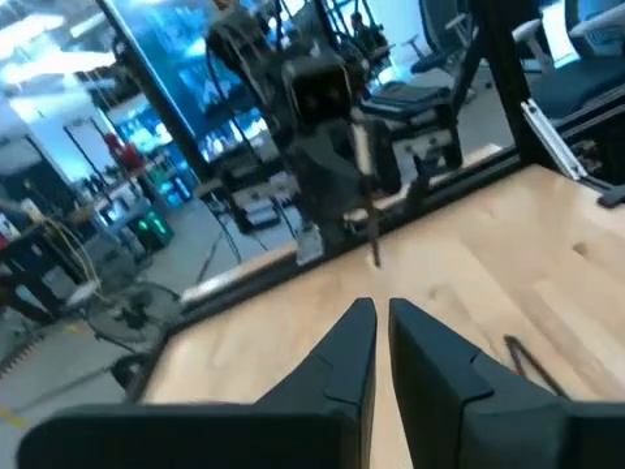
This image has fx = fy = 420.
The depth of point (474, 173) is 74 centimetres.
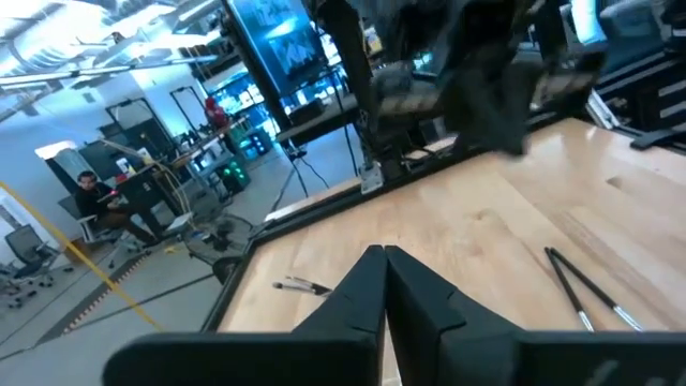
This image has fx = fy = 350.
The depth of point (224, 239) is 264 centimetres.
